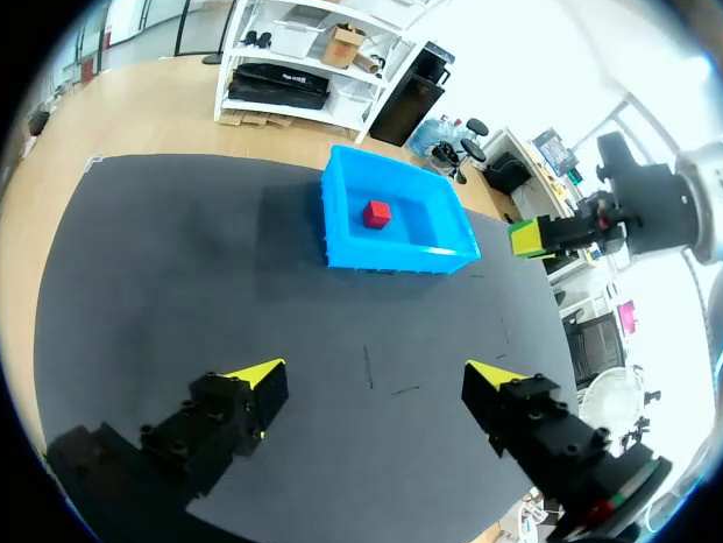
what depth is the spot at (x=429, y=155) at
[A] 0.6 meters [B] 1.3 meters [C] 0.9 meters [D] 1.9 meters
D
how far between the spot at (x=511, y=192) and the spot at (x=429, y=155)
[A] 1.5 meters [B] 2.6 meters
A
camera to the spot at (x=534, y=168) distance pls
[A] 0.7 meters [B] 1.1 meters [C] 1.7 meters [D] 0.5 meters
C
What is the direct line distance between the spot at (x=534, y=168) and the spot at (x=387, y=480)?
[A] 5.5 meters [B] 26.0 meters [C] 12.0 meters [D] 2.5 meters
D
is the spot at (x=462, y=171) nearer to camera compared to the spot at (x=387, y=480)
[A] Yes [B] No
B
Quick one: depth of the spot at (x=257, y=174)?
[A] 1.4 meters [B] 0.3 meters [C] 0.7 meters
B
